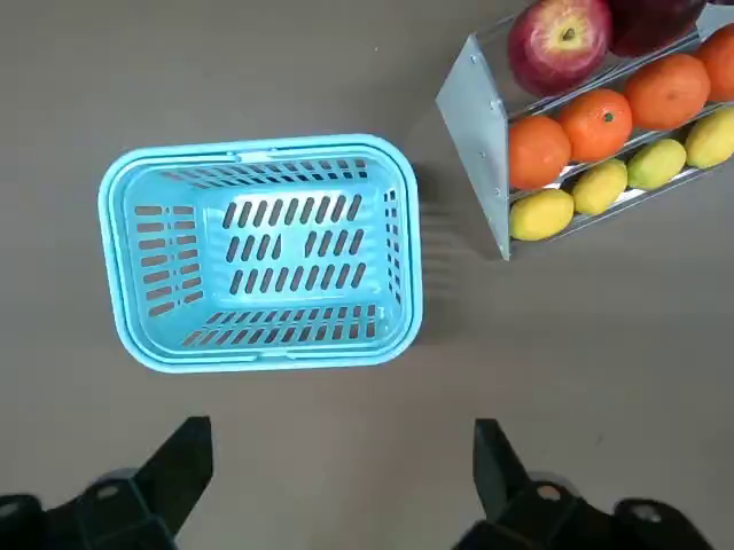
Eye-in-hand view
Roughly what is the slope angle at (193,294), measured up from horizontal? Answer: 84°.
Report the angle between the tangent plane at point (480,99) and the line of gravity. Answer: 0°.
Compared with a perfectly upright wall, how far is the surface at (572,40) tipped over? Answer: 79°.
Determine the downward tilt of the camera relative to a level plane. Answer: 82°.
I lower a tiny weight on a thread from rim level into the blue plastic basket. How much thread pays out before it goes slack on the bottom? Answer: 7.1 inches.
